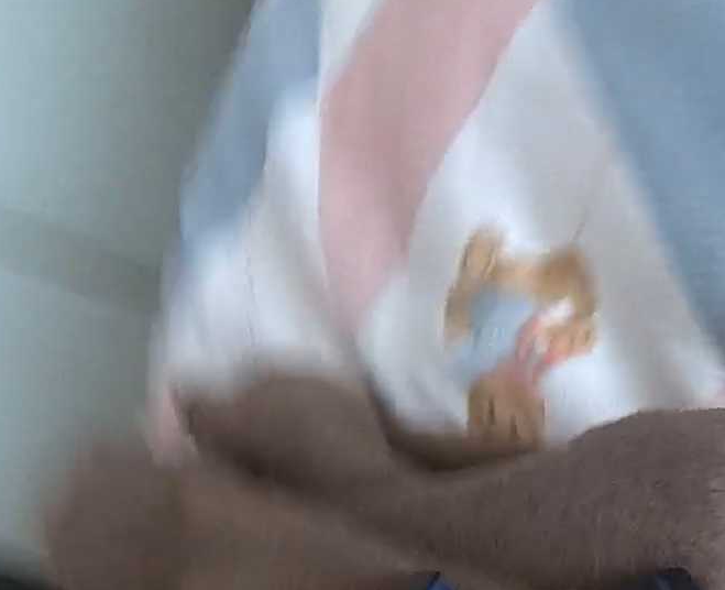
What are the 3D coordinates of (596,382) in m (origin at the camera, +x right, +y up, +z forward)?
(0.064, -0.024, 0.219)

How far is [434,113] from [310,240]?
0.252 feet

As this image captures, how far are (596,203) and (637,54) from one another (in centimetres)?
5.4

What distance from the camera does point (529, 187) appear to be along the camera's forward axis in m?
0.26

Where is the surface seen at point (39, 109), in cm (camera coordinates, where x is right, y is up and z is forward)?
(-53.0, 30.5, 123.5)

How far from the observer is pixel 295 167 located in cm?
38.0

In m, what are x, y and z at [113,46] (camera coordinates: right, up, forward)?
(-0.426, 0.414, 1.289)

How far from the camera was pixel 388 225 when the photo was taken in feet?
1.02

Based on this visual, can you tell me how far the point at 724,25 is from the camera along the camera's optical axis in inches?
8.96

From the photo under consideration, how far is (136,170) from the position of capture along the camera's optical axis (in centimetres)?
133.6

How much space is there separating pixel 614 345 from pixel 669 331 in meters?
0.02

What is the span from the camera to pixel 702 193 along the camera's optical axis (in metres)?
0.22

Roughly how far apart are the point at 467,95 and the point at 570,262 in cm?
9.2

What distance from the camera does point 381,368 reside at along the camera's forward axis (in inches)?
11.25

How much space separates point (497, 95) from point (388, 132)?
57 millimetres

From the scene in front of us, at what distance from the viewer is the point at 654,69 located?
0.24 metres

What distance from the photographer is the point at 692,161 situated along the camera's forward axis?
221 millimetres
